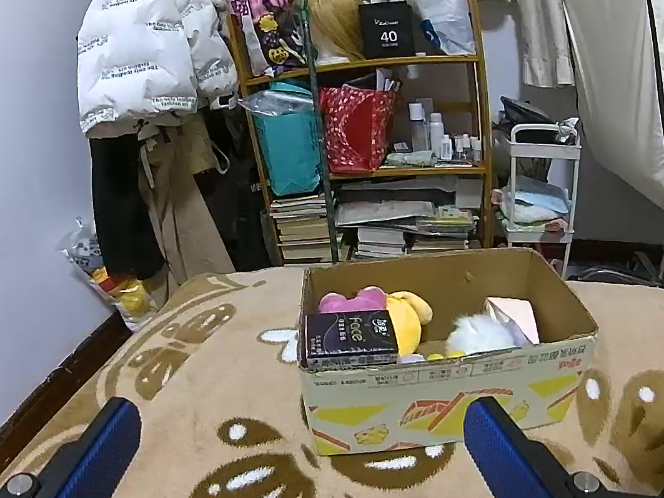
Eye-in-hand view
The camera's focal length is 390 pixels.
- Reading this photo right to left, which comes first, the black tissue pack at [350, 341] or the white cart at [540, 194]?
= the white cart
- From the camera's perspective, is 'to the left of the yellow plush at [413, 319]' a wrong description of where the white jacket at [146, 32] is?
= no
- If the camera image were flipped horizontally, on which side of the pink plush at [371, 300] would the white cart at [540, 194] appear, right or left?
= left
- Between saying the cardboard box at [446, 391] is on the photo's right and saying it is on the photo's left, which is accurate, the first or the second?
= the first
